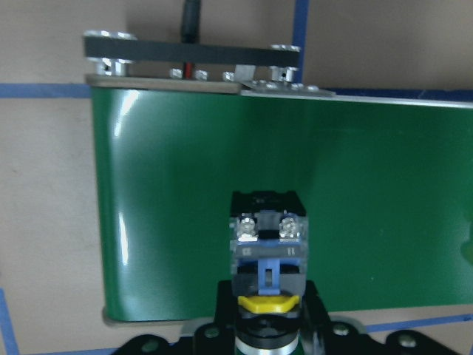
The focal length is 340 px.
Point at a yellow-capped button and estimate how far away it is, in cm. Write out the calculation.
Pixel: (259, 305)
Endpoints: (239, 305), (296, 304)
Size in pixels = √((296 − 239)² + (305 − 304)²) = 57 px
Actual size ≈ 2.3 cm
Distance = focal length × actual size / size in pixels = 340 × 2.3 / 57 = 13.7 cm
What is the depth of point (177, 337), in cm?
32.9
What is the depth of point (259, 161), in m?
0.20
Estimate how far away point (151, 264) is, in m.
0.21
